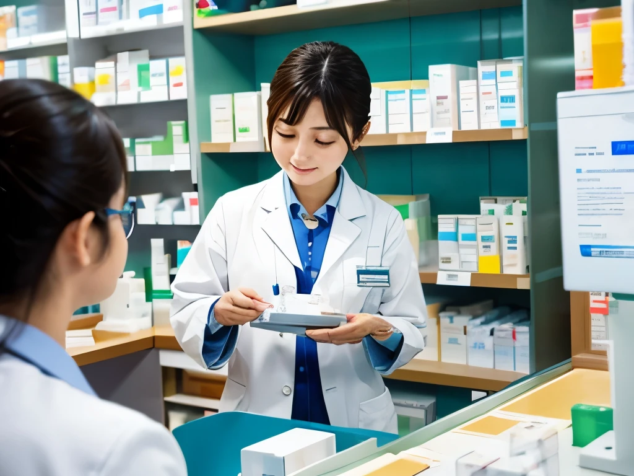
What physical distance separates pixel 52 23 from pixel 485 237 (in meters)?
3.07

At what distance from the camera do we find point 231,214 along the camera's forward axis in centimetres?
206

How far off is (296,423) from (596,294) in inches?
48.3

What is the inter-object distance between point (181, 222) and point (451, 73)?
1691 mm

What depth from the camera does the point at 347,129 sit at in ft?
6.59

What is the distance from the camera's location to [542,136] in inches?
111

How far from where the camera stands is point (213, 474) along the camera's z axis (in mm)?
1488

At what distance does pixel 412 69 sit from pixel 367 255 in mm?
1772

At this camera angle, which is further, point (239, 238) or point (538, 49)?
point (538, 49)

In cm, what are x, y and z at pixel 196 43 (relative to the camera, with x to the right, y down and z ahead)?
(-63, -102, 364)

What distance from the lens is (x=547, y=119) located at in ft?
9.32

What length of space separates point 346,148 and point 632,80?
855 millimetres

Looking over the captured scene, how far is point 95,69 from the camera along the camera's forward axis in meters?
4.05

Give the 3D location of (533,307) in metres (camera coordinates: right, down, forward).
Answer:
(0.87, 0.28, 2.79)

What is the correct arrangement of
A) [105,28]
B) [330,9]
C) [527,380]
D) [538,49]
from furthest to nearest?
[105,28] → [330,9] → [538,49] → [527,380]

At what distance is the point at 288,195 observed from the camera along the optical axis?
212 cm

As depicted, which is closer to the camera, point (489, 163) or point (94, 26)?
point (489, 163)

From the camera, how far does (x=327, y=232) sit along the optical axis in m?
2.07

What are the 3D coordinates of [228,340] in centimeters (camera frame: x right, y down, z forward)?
(-25, 29, 197)

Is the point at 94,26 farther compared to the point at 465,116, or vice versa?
the point at 94,26

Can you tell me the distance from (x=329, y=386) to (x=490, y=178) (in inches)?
68.9

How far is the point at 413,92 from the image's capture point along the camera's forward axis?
3.09 meters

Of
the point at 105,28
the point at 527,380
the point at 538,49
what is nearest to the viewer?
the point at 527,380
